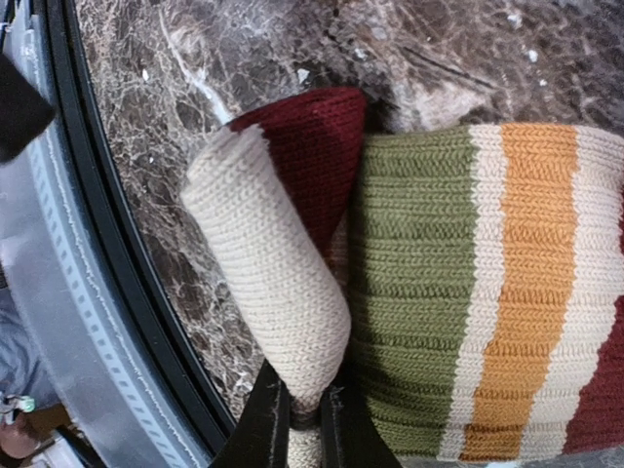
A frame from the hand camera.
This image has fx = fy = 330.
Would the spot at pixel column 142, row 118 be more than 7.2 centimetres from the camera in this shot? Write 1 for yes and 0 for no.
1

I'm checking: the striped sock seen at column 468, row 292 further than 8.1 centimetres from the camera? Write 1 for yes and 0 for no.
0

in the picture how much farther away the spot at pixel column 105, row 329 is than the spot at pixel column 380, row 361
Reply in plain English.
Measured from the camera, the spot at pixel column 105, row 329 sits behind the spot at pixel column 380, row 361 by 10.5 centimetres.

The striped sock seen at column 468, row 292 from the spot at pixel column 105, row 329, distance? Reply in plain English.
The straight-line distance between the striped sock seen at column 468, row 292 and the spot at pixel column 105, row 329 is 20.3 centimetres.

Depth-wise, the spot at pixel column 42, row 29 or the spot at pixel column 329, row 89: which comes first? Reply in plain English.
Comparing the spot at pixel column 42, row 29 with the spot at pixel column 329, row 89, the nearer to the camera is the spot at pixel column 329, row 89.

